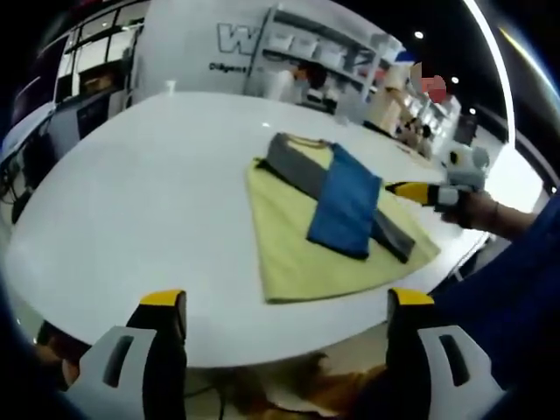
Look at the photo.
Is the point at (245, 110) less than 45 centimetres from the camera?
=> No.
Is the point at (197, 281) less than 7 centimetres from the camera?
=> No.
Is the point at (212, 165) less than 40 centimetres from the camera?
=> Yes.
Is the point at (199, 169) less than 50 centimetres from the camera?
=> Yes.
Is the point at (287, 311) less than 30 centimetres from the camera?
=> Yes.
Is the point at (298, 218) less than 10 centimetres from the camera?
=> No.
